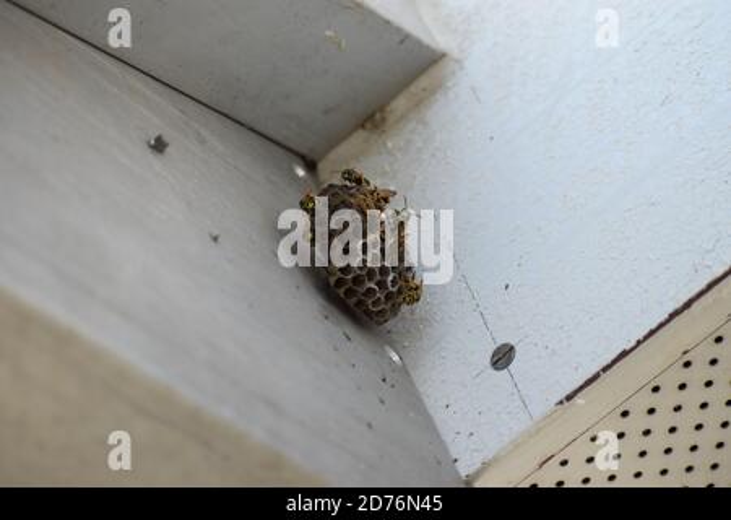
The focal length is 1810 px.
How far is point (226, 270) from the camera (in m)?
0.61
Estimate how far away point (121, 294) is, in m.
0.55
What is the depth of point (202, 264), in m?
0.60
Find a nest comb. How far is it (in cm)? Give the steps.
Position in the image: (366, 278)
Edge pixels: (341, 174), (390, 319)
Apparent span = sqrt((390 - 341)^2 + (319 - 174)^2) = 153 px
True span: about 5.6 cm
Depth = focal length * true span / apparent span = 1810 * 5.6 / 153 = 66.2 cm
